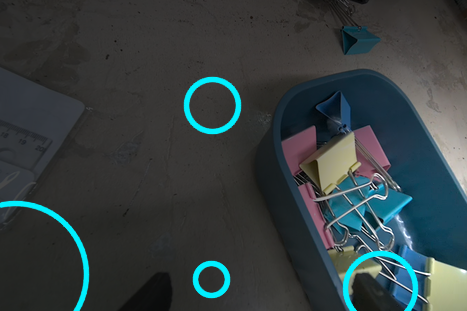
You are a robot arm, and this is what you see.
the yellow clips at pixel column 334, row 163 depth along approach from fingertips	108 mm
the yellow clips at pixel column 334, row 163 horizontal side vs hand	right
